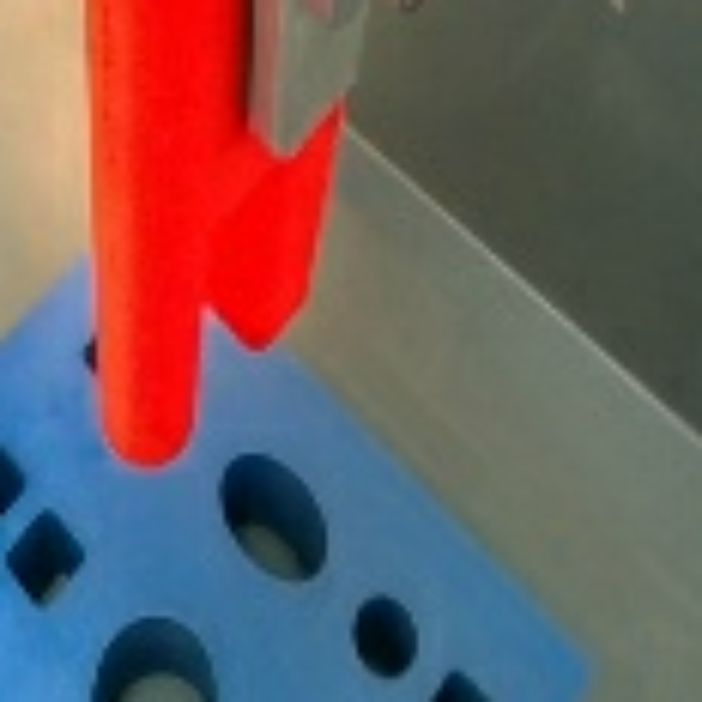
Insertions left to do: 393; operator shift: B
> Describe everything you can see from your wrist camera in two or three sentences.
A bright red rod-like piece with a rounded lower end comes down from the top of the view, with an angular red part and a grey piece beside it. Below is a blue board with several holes, some round or oval and some square. A plain grey panel runs diagonally along the right side, with a darker area beyond it.
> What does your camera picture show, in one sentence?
It shows a red, round-ended piece and a grey part hanging above a blue board with holes of different shapes, next to a grey panel.
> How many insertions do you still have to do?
393 insertions
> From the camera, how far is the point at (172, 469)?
About 0.361 m
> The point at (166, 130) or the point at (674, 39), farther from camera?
The point at (674, 39)
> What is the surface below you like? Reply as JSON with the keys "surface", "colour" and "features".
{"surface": "flat board", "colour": "blue", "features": "round, oval and square holes"}
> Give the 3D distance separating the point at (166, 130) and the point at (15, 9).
About 0.442 m
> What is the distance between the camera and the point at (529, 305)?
About 0.477 m
